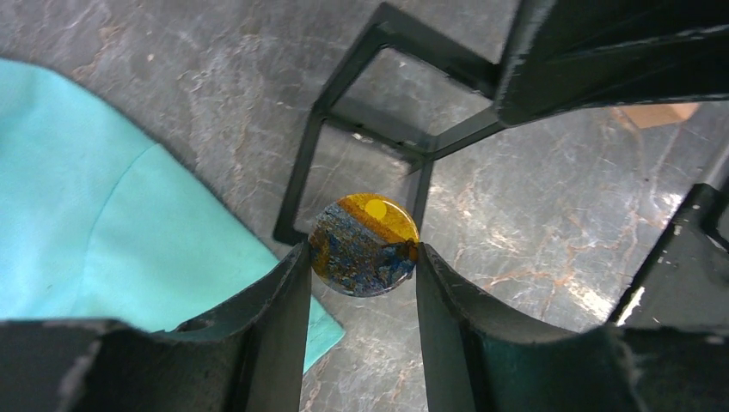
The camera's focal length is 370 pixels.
<question>The brooch near (364, 245) — depth in cm?</question>
<answer>14.1 centimeters</answer>
<question>Pixel (634, 268): more than 42 centimeters from the lens or not? Write 1 for yes and 0 for no.</question>
<answer>0</answer>
<question>Find the real distance, not the image one, between the brooch near (364, 245) and pixel (151, 76). (in cm)</question>
<answer>14.1 centimeters</answer>
<question>Looking at this photo, what's the depth of pixel (76, 91) in cm?</question>
<answer>17.5 centimeters</answer>
<question>distance from camera to pixel (483, 45) in cm?</question>
<answer>20.8 centimeters</answer>
<question>the depth at pixel (333, 160) in cm?</question>
<answer>20.0 centimeters</answer>
<question>Please tell me the depth of pixel (112, 87) as seen from the camera. (in cm)</question>
<answer>18.3 centimeters</answer>
<question>Looking at this photo, what's the depth of pixel (151, 76) in cm?</question>
<answer>18.5 centimeters</answer>
